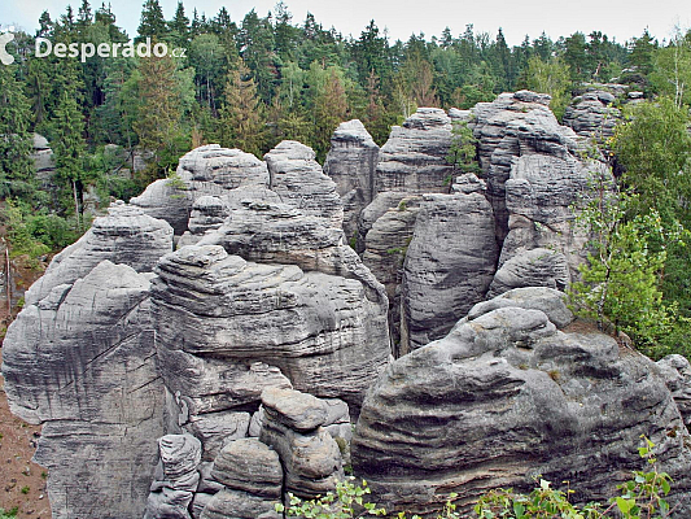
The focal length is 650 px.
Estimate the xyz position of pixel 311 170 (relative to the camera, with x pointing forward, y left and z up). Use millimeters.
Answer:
(29800, 1533, 4050)

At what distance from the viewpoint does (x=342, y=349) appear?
16.8 m

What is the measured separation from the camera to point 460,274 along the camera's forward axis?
24889 mm

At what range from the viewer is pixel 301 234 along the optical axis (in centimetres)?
1690

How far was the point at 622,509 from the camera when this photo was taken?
5468 millimetres

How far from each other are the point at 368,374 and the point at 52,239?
31.2 m

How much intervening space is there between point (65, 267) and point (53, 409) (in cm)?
394

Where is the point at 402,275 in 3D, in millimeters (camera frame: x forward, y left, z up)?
(26866, -2354, -668)

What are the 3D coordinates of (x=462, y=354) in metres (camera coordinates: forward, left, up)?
(11.69, -2.10, -1.71)

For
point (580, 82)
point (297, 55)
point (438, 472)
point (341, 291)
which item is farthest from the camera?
point (297, 55)

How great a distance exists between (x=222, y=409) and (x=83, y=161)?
33.9 m

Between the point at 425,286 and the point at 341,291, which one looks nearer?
the point at 341,291

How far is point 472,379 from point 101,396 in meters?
11.0

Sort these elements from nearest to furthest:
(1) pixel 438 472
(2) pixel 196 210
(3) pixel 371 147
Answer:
(1) pixel 438 472
(2) pixel 196 210
(3) pixel 371 147

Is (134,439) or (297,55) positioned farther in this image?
(297,55)

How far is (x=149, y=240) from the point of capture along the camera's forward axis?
19583 mm

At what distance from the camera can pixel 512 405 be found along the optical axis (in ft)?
37.0

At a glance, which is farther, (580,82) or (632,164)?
(580,82)

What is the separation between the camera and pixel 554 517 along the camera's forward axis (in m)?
7.47

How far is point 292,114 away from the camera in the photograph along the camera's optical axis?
4467cm

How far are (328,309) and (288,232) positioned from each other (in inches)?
88.1

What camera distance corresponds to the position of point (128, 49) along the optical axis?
184 feet

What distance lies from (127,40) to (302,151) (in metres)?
38.2
